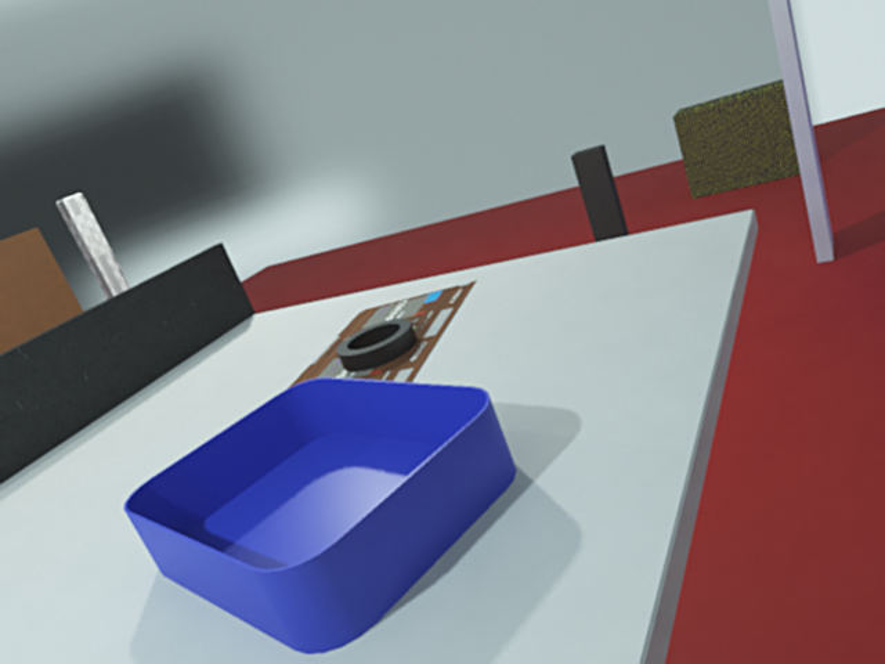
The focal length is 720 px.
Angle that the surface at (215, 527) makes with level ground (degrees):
0
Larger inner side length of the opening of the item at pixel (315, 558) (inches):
11.0
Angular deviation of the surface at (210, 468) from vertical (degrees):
0
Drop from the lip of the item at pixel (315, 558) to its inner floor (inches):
2.5
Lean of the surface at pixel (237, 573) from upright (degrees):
0
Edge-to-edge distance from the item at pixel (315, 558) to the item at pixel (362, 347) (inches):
6.3
